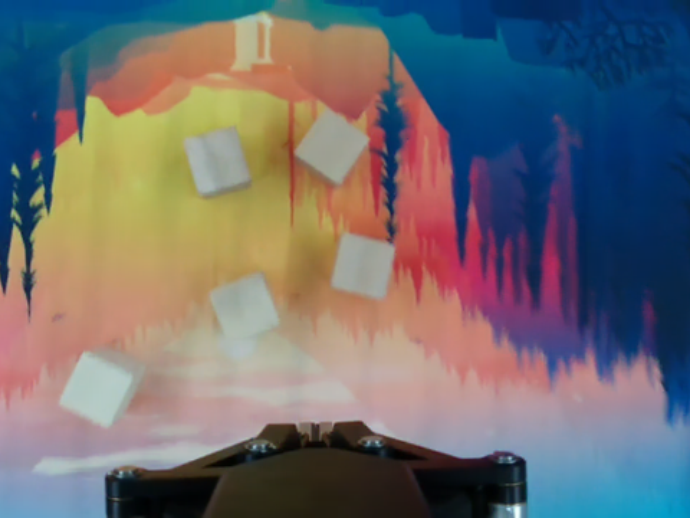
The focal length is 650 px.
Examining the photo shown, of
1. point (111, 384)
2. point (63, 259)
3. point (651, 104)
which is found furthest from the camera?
point (651, 104)

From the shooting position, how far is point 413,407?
1.206 feet

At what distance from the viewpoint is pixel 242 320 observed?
1.138 feet

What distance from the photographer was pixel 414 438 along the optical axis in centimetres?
36.9

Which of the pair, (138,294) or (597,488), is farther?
(597,488)

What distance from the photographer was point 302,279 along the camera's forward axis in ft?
1.175

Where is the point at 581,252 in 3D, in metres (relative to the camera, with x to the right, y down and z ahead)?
(0.132, -0.004, 0.370)

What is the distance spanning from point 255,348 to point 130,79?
159mm

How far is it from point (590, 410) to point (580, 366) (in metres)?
0.027

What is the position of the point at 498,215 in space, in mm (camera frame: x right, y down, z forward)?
(85, -24, 365)

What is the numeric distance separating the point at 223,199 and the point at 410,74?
122 millimetres

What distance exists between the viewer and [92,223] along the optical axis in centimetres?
34.6

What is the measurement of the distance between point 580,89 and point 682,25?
2.64 inches

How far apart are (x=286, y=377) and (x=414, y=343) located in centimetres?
7.4

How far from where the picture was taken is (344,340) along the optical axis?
362mm

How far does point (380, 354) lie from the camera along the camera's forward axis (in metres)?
0.364

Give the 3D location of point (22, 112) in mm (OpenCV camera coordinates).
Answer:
(-171, -77, 340)

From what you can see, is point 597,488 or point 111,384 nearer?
point 111,384

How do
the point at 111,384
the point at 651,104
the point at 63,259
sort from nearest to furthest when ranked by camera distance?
the point at 111,384 < the point at 63,259 < the point at 651,104

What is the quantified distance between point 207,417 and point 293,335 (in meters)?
0.066

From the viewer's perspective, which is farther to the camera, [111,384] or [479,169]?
[479,169]

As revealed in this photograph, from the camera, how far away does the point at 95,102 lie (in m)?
0.343

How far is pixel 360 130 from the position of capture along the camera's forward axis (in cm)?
35.5
